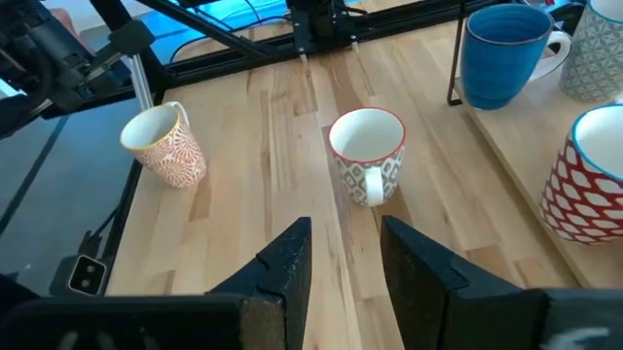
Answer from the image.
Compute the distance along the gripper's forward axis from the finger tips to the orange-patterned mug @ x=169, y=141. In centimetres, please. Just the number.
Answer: 31.1
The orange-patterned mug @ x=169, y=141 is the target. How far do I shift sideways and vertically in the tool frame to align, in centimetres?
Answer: left 20.7 / down 4.9
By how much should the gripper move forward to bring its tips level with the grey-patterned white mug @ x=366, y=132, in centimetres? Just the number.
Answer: 28.0
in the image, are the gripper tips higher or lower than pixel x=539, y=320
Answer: higher
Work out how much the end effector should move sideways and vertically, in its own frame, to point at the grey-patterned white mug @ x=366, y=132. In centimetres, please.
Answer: right 4.8 / down 3.0
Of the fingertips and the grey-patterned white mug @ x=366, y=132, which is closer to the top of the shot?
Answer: the grey-patterned white mug @ x=366, y=132
